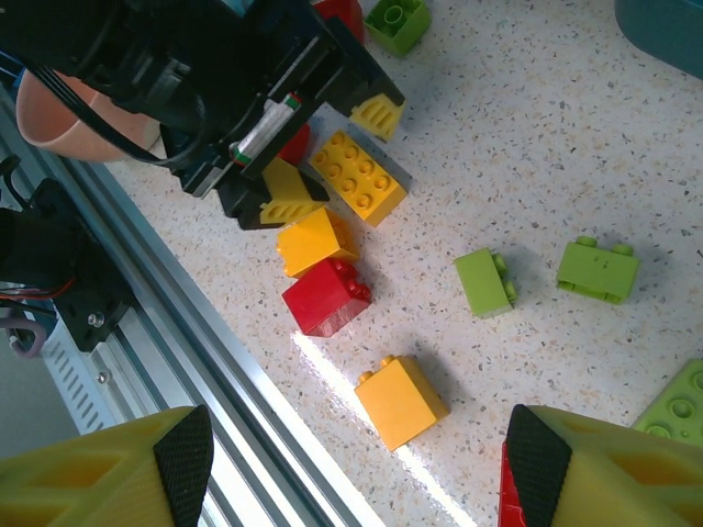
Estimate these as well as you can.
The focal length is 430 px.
[request] What is the projected distance from the fingertips to the light green lego @ (481, 269) along the approach direction?
1: 6.7 cm
2: 13.2 cm
[reply] 2
[request] From the camera, how far is the green brick @ (674, 414)?
1: 79.3 cm
2: 19.3 cm
3: 39.1 cm
[reply] 2
[request] The gripper needs to line up with the green brick @ (674, 414); what side-to-side move does that take?
1: right by 14.4 cm
2: left by 14.4 cm
[reply] 1
[request] does the gripper's pointing line pass within 3 cm of the light green lego @ (481, 269)
1: No
2: Yes
[reply] 1
